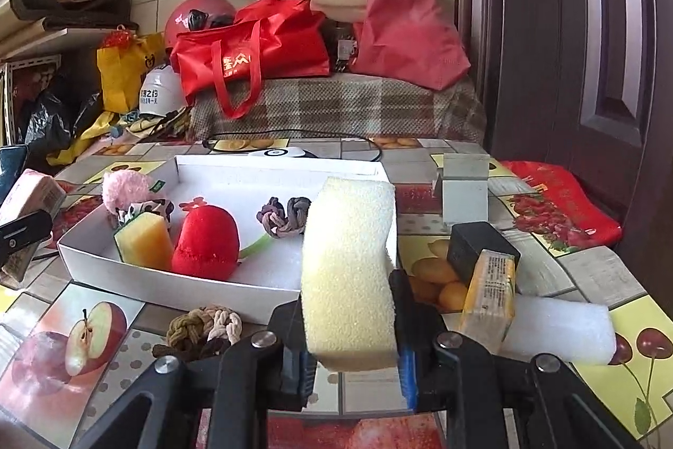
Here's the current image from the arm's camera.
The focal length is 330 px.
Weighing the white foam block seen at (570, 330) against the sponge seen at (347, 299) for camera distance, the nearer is the sponge.
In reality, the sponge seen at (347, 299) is 2.4 cm wide.
